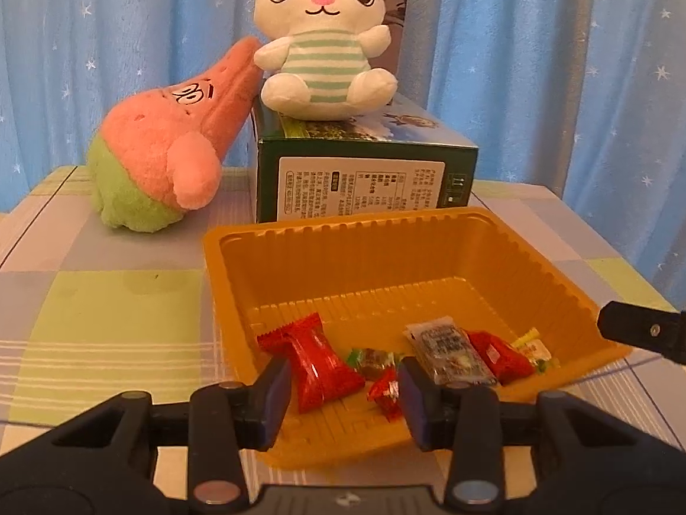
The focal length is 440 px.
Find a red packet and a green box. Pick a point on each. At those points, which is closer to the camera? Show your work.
Red packet: at (323, 379), depth ≈ 28.0 cm
Green box: at (307, 168), depth ≈ 37.3 cm
Depths: 28.0 < 37.3
Closer to the camera: red packet
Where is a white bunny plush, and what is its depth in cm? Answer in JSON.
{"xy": [320, 10], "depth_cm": 34.4}
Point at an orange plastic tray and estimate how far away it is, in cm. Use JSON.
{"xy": [373, 275], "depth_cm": 40.0}
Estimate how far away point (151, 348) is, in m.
0.31
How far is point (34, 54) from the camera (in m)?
0.67
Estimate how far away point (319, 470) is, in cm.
25.2
